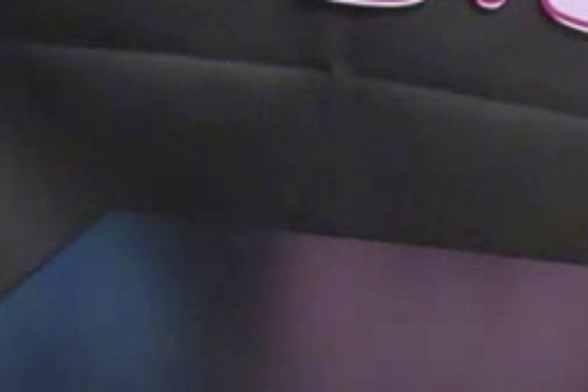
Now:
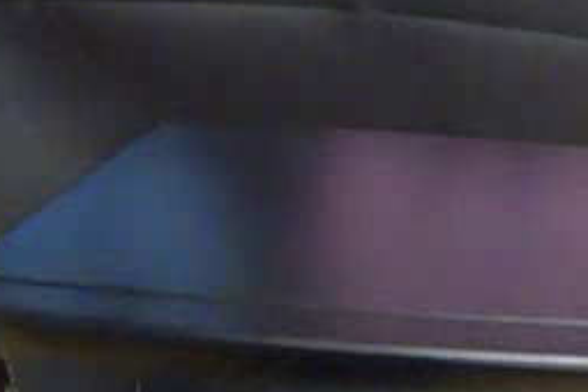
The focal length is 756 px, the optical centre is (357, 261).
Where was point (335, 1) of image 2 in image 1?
[308, 60]
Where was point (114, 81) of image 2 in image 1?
[65, 133]
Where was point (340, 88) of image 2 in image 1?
[305, 154]
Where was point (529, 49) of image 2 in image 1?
[509, 121]
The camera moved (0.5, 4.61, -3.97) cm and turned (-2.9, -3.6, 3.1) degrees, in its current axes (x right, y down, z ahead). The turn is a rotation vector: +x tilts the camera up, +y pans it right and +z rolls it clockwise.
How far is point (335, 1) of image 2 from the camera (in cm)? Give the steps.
In image 1: (308, 60)
Lens distortion: too large to triangulate
Estimated depth ≈ 64.9 cm
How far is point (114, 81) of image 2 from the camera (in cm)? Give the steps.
In image 1: (65, 133)
Lens distortion: too large to triangulate
Estimated depth ≈ 66.3 cm
